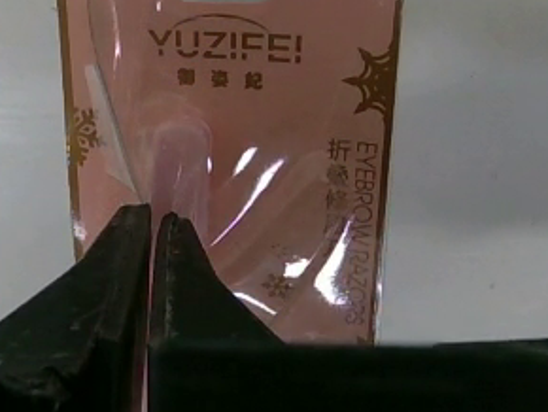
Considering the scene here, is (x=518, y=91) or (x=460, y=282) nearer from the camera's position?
(x=518, y=91)

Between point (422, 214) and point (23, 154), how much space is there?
16.9 cm

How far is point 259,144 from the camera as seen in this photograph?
5.93 inches

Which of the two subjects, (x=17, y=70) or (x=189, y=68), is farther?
(x=17, y=70)

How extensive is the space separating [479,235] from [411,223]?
37mm

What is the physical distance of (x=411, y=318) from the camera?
0.36 metres

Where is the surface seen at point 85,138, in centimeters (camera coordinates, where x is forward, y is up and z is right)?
(14.3, 1.3, -3.7)

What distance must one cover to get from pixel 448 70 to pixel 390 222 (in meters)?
0.07

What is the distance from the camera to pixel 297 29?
14.2 cm

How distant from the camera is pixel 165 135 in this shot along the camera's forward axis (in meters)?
0.14

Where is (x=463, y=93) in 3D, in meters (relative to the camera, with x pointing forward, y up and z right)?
(0.300, 0.045, 0.074)

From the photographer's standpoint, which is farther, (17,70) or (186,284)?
(17,70)

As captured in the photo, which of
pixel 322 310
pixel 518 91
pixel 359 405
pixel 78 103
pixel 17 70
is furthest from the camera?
pixel 518 91

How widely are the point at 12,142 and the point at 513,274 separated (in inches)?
9.39

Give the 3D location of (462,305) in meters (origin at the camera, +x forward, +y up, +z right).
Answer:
(0.366, -0.046, 0.087)

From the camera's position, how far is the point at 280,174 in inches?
6.06

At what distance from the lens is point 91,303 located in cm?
9.4

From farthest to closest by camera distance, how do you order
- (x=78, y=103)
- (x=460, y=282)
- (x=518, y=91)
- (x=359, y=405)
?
(x=460, y=282), (x=518, y=91), (x=78, y=103), (x=359, y=405)

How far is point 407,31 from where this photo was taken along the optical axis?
276mm

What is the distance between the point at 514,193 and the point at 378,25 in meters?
0.21

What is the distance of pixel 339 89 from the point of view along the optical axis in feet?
0.48

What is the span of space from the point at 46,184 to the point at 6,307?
0.189 feet

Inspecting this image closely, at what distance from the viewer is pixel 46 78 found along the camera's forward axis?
0.24 m
